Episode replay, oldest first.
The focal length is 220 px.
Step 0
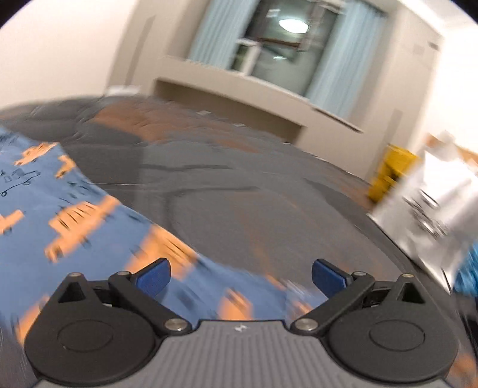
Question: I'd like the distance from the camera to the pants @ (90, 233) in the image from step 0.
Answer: 0.15 m.

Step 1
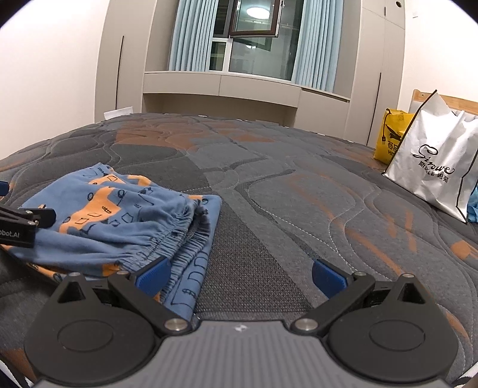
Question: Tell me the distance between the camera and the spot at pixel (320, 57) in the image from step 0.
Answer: 2.11 m.

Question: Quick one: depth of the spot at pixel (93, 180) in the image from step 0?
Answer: 0.24 m.

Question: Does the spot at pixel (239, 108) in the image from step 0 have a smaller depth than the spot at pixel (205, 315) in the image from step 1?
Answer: No.

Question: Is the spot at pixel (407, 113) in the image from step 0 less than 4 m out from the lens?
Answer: Yes.

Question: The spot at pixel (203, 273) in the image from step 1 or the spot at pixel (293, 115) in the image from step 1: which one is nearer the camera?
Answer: The spot at pixel (203, 273) in the image from step 1.

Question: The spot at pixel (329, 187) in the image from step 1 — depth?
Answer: 0.43 m.

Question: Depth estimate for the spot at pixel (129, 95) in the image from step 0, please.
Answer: 1.07 m.

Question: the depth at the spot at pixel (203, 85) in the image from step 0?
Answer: 1.59 m.

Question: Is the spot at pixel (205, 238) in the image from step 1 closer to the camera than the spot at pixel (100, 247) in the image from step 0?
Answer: No.

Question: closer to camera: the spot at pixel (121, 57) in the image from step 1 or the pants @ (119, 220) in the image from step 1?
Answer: The pants @ (119, 220) in the image from step 1.

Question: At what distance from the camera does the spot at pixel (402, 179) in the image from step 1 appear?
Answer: 0.55 m.

